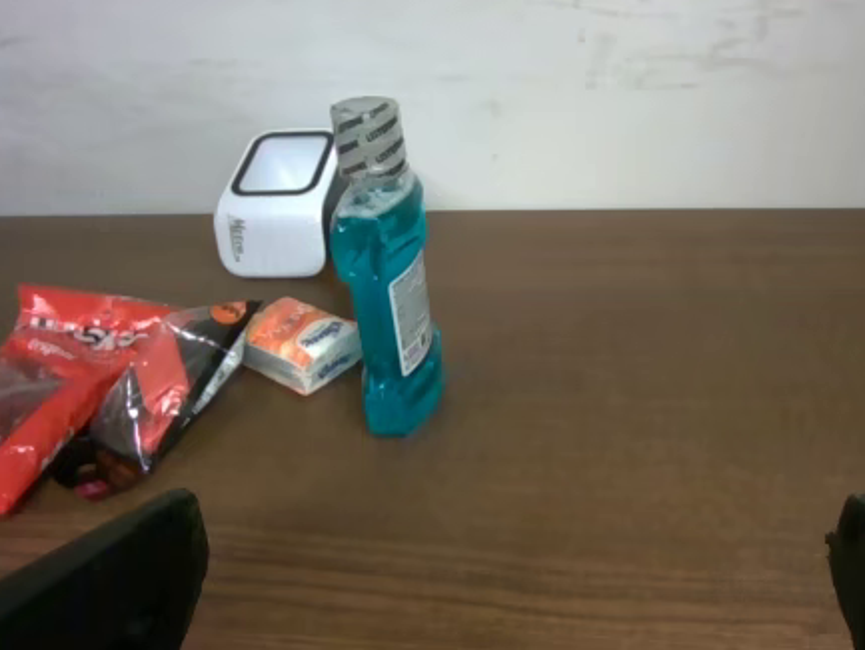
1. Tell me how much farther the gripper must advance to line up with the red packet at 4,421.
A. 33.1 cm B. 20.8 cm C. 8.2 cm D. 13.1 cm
B
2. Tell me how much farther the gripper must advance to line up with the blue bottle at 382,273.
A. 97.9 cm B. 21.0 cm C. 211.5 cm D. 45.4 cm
B
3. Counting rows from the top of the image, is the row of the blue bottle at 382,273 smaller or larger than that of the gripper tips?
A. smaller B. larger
A
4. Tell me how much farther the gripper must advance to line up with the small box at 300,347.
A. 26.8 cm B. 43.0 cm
A
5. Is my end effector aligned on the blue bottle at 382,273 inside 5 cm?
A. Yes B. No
B
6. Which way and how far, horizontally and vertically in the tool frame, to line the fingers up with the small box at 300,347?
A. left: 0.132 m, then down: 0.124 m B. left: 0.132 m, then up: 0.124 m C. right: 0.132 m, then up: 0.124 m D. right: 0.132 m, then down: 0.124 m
A
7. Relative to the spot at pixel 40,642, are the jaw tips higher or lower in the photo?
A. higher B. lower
A
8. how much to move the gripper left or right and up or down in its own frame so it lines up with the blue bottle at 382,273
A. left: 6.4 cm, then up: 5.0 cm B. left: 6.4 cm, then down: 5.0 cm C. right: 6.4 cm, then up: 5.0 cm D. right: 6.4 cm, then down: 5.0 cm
B
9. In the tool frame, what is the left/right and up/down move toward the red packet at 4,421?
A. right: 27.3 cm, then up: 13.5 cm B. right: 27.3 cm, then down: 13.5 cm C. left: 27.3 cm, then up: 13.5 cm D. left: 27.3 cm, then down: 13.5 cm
D
